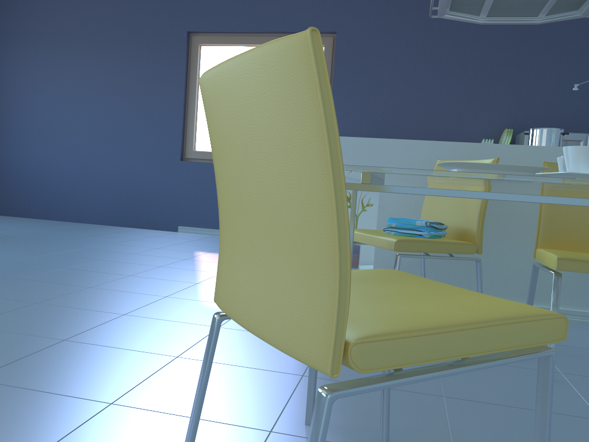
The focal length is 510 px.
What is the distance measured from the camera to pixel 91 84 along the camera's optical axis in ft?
17.2

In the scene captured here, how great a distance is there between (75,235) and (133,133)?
4.47 feet

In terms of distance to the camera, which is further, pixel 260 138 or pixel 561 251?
pixel 561 251

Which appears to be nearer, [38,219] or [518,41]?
[518,41]

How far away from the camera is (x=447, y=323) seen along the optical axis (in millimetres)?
650

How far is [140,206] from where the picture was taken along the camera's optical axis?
17.0 ft

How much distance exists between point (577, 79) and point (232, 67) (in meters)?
4.49

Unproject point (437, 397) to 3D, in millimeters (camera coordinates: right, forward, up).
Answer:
(384, 1371, -474)

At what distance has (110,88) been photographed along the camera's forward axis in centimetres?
520

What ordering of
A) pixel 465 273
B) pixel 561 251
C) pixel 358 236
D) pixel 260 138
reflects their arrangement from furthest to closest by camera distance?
pixel 465 273, pixel 358 236, pixel 561 251, pixel 260 138

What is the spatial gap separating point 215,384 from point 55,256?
2.25 m

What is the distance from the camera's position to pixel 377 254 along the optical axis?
2516 millimetres

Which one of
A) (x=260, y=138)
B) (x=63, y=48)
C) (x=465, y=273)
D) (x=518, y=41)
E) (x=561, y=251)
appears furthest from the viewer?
(x=63, y=48)

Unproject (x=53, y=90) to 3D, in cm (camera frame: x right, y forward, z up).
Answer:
(-252, 534, 136)

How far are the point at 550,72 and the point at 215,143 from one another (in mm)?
4359

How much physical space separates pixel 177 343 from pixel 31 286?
41.4 inches

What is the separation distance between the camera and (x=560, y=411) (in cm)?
134

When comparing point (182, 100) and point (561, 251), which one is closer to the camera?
point (561, 251)

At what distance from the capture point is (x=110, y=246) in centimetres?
378

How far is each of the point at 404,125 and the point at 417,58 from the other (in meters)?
0.60

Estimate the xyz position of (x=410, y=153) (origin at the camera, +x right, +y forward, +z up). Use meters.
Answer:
(0.56, 2.46, 0.32)

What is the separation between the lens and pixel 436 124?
4.53m

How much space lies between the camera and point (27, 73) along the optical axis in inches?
212
